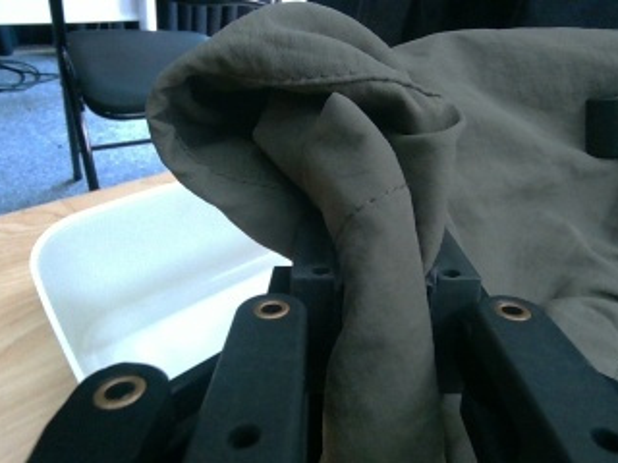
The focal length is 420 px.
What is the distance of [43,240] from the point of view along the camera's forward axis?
0.225 m

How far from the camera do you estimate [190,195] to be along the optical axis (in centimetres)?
28.9

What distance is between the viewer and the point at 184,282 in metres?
0.328

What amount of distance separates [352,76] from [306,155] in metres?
0.019

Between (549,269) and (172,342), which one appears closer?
(549,269)

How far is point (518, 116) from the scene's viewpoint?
16.8 centimetres

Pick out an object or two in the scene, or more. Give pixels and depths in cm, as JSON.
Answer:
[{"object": "white tray", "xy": [151, 280], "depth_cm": 30.7}]

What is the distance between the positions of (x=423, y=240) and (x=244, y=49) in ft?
0.177

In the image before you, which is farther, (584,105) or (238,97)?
(584,105)

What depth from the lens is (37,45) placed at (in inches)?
70.94

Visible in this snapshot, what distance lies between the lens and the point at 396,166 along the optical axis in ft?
0.263

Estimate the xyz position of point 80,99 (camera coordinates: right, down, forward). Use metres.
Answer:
(-0.468, -0.271, 0.876)

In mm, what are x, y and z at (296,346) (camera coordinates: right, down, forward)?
(-2, 17, 64)

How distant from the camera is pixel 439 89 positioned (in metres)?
0.164

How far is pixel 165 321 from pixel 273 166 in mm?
241

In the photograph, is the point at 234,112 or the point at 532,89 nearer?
the point at 234,112

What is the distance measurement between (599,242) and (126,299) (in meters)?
0.285

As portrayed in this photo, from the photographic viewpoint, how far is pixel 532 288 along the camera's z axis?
136 mm
